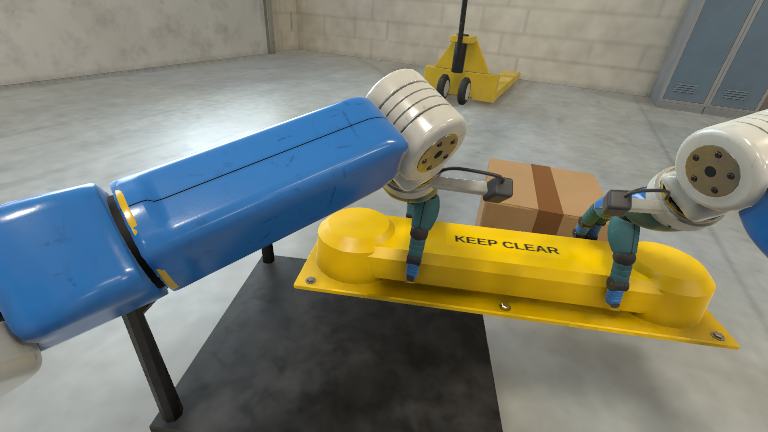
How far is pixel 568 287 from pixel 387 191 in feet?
0.831

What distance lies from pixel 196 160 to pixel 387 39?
4.177m

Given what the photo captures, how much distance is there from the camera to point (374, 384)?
512 mm

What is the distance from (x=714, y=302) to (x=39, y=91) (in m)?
3.242

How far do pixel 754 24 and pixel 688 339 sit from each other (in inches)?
125.61

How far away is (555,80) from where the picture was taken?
3420 millimetres

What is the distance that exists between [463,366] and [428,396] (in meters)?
0.077

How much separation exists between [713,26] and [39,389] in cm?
374.2

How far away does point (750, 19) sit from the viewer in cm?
239.0

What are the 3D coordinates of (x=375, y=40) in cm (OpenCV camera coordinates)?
(-9.4, -194.0, 401.0)

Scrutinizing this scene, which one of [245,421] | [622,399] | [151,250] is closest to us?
[151,250]

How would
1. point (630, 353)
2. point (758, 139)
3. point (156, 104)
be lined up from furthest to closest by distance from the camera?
point (156, 104) > point (630, 353) > point (758, 139)

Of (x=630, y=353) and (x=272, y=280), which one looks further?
(x=630, y=353)

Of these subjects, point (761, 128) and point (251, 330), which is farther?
point (251, 330)

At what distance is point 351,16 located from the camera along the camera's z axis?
4011 mm

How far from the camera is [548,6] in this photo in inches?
125.86

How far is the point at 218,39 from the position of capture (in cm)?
339.6

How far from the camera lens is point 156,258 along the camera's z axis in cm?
19.5

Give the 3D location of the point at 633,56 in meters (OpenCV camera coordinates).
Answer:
(2.125, -1.359, 3.090)

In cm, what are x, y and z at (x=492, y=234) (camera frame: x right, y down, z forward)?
(15.1, 2.6, 50.6)

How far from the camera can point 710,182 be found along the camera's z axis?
11.37 inches

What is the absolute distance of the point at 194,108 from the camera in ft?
6.666

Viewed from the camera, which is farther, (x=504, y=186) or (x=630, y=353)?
(x=630, y=353)
